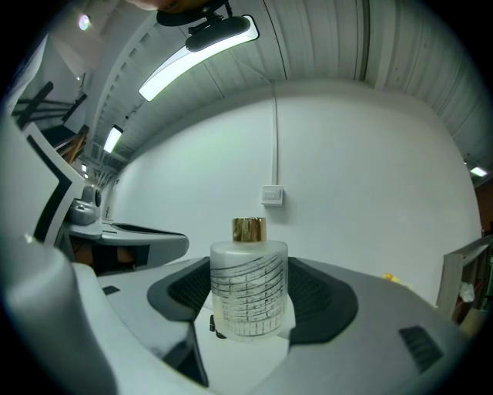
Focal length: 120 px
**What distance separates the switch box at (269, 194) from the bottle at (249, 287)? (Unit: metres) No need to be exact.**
It's about 0.44 m.

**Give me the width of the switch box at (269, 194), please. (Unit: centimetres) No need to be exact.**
9 cm

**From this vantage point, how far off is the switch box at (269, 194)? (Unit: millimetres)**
Maybe 491 mm.

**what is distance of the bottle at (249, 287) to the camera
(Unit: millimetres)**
The bottle at (249, 287) sits about 64 mm away.

